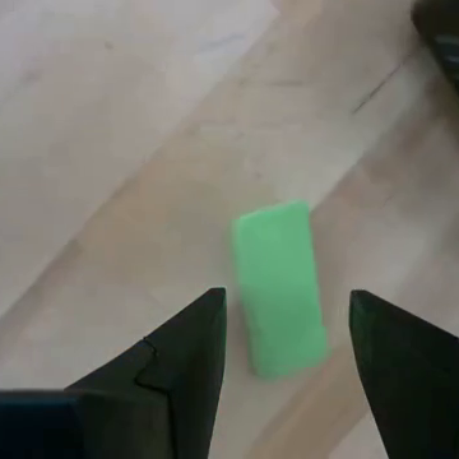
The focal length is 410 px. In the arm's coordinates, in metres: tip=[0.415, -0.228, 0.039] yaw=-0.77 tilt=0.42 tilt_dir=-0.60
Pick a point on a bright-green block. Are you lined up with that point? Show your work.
Bright-green block: at (277, 273)
Going straight down, the gripper lands at: (268, 287)
Gap right in the image ~ 0.003 m
Gap up in the image ~ 0.004 m
Image right, in the arm's axes = (cos(yaw), sin(yaw)) = (cos(-0.77), sin(-0.77)) = (0.718, -0.696)
Image up, in the arm's axes = (-sin(yaw), cos(yaw)) = (0.696, 0.718)
Move = gap right * image right + gap up * image up = 0.003 * (0.718, -0.696) + 0.004 * (0.696, 0.718) = (0.005, 0.001) m
New position = tip + move = (0.415, -0.228) + (0.005, 0.001) = (0.420, -0.227) m
Length of the move = sqrt(0.005**2 + 0.001**2) = 0.005 m
Lined up (within 0.02 m)? 0.005 < 0.02, so yes
